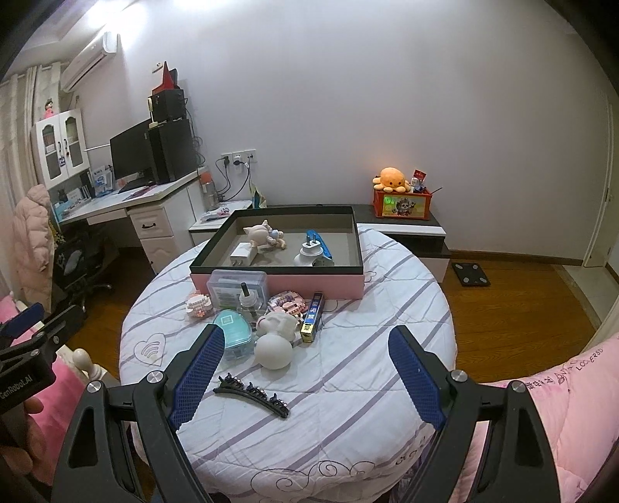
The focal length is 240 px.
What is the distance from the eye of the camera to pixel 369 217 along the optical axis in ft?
4.24

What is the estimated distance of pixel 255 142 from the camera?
1317 millimetres

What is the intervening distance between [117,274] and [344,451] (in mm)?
2391

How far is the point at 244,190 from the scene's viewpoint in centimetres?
150.2

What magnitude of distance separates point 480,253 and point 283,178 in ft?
5.16

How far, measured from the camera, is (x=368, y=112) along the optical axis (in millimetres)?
1129

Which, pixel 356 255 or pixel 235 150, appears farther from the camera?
pixel 235 150

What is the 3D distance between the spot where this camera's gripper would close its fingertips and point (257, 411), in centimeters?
15.9

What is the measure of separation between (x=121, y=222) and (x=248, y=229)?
2224 millimetres

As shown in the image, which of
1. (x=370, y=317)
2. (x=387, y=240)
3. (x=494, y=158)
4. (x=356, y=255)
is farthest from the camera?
(x=494, y=158)

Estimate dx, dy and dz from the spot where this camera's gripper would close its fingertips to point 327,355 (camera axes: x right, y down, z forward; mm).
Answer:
(26, 74, 148)

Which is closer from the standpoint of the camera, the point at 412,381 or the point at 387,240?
the point at 412,381

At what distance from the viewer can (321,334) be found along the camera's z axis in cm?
30.6

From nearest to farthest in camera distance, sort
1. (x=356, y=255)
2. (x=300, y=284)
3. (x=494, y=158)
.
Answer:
(x=300, y=284)
(x=356, y=255)
(x=494, y=158)

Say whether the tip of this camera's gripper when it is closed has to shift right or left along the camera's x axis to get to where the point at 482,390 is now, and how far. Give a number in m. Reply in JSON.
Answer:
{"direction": "right", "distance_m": 0.061}

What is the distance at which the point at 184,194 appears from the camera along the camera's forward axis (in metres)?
1.23

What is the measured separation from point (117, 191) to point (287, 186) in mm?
1439

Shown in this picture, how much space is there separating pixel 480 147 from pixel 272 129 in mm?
1338

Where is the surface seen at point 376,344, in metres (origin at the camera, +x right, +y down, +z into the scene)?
(0.090, 0.100, 0.281)

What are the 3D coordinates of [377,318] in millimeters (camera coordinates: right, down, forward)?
(101, 74, 316)

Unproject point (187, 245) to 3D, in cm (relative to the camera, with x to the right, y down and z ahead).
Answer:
(-69.9, -11.8, 130.3)

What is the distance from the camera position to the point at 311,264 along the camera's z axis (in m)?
0.38

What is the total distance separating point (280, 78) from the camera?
1060 mm

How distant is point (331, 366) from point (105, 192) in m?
2.36

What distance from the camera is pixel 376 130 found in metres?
1.19

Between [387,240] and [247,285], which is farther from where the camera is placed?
[387,240]

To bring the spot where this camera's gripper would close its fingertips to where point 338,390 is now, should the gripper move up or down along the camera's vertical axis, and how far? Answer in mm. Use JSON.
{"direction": "down", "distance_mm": 101}
